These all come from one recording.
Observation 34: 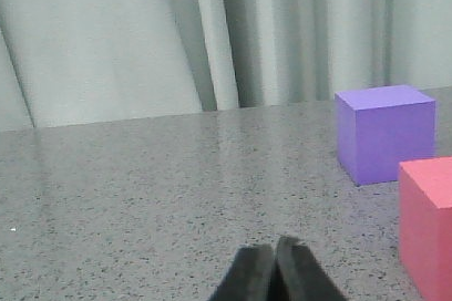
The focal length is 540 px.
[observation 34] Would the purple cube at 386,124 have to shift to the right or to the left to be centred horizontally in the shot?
left
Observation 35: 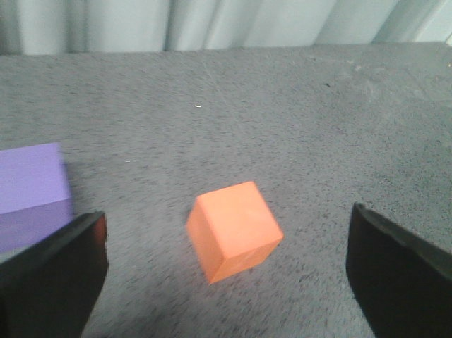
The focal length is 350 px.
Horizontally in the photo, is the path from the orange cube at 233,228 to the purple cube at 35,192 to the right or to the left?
left
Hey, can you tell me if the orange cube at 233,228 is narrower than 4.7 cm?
no
